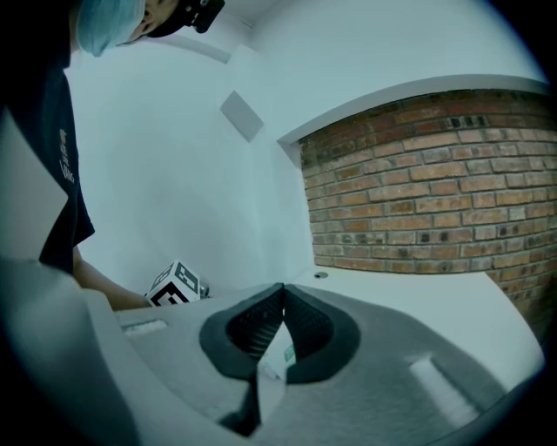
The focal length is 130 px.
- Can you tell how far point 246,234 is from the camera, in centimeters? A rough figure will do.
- 61 cm
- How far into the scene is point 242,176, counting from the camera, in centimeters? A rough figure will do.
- 61 cm
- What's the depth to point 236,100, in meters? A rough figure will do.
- 0.46 m
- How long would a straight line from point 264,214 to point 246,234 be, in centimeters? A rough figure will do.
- 13 cm
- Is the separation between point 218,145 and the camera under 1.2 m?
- Yep
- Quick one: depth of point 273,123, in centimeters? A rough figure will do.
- 57 cm
